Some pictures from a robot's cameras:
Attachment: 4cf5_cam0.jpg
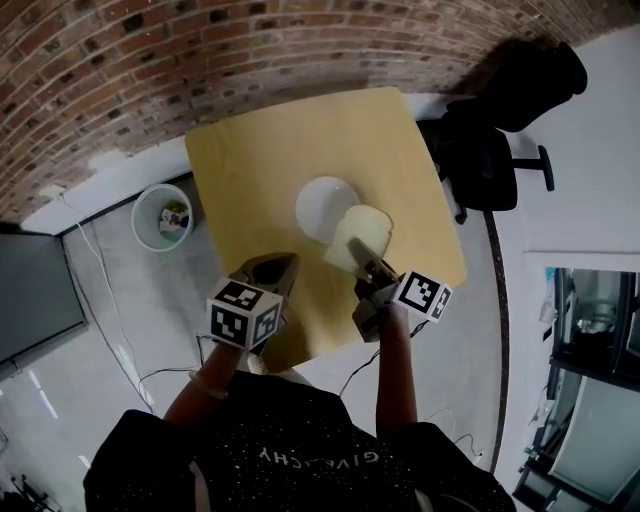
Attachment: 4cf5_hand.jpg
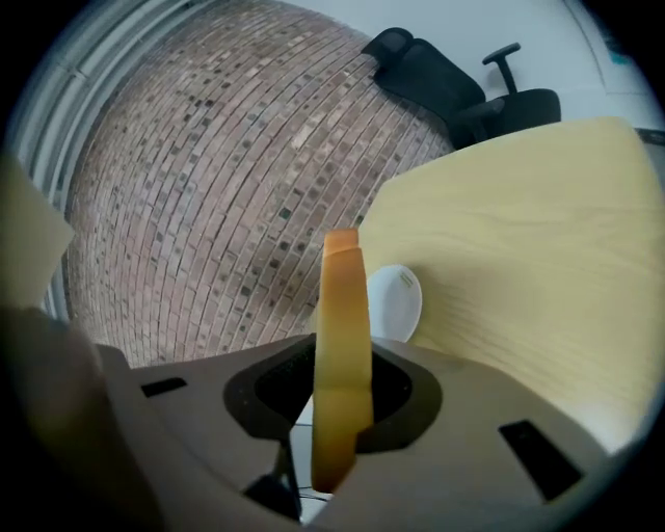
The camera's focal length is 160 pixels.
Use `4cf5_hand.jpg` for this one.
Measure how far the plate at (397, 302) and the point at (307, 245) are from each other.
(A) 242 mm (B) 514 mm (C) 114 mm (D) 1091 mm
(B)
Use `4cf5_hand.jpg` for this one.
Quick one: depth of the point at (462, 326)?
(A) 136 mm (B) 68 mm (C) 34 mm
(A)
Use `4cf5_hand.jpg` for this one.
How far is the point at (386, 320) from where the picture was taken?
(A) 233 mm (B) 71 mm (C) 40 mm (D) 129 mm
(A)
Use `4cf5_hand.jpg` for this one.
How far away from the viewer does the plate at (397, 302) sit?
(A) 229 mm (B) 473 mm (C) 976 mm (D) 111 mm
(A)
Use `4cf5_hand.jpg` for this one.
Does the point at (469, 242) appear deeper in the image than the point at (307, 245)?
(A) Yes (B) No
(B)
